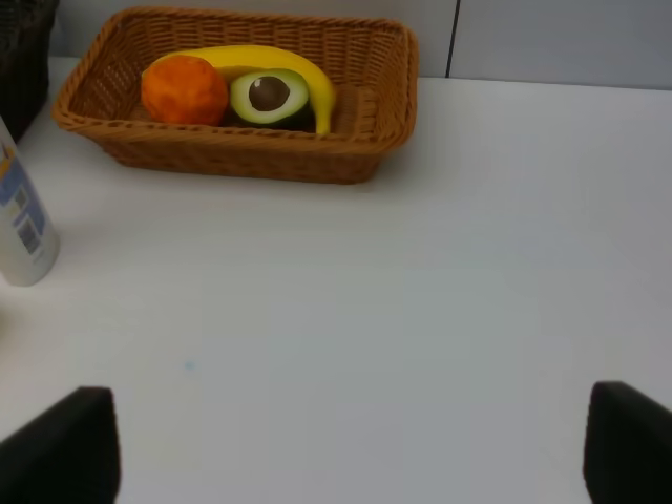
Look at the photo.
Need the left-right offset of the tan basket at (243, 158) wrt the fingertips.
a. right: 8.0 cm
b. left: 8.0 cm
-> b. left: 8.0 cm
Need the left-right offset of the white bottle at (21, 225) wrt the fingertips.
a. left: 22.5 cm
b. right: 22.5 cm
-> a. left: 22.5 cm
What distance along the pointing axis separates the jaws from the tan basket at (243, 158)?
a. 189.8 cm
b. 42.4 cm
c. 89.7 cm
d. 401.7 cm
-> b. 42.4 cm
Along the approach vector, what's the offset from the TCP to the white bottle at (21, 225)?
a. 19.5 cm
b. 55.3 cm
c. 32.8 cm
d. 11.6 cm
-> c. 32.8 cm
